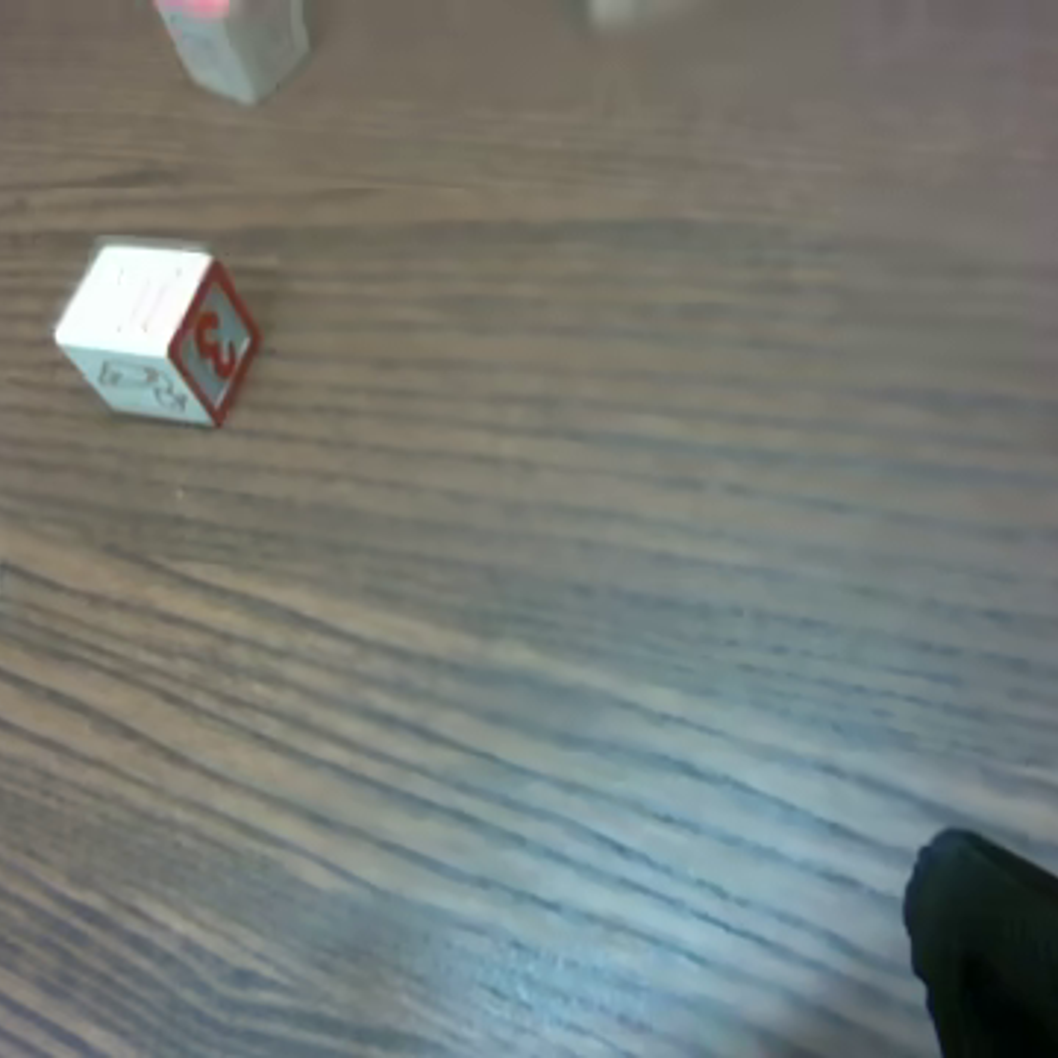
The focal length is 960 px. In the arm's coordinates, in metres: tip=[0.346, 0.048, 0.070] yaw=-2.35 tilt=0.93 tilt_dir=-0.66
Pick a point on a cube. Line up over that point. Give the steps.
Cube: pixel (160, 336)
Spot straight below the gripper: (532, 944)
Offset right in the image ≈ -0.076 m
Offset up in the image ≈ 0.121 m
Image right, in the arm's axes = (cos(yaw), sin(yaw)) = (cos(-2.35), sin(-2.35)) = (-0.703, -0.711)
Image up, in the arm's axes = (-sin(yaw), cos(yaw)) = (0.711, -0.703)
Move = offset right * image right + offset up * image up = -0.076 * (-0.703, -0.711) + 0.121 * (0.711, -0.703) = (0.139, -0.031) m
New position = tip + move = (0.346, 0.048) + (0.139, -0.031) = (0.485, 0.017) m
Length of the move = sqrt(0.139^2 + (-0.031)^2) = 0.142 m
Lined up to begin with (within 0.02 m)? 0.142 >= 0.02, so no
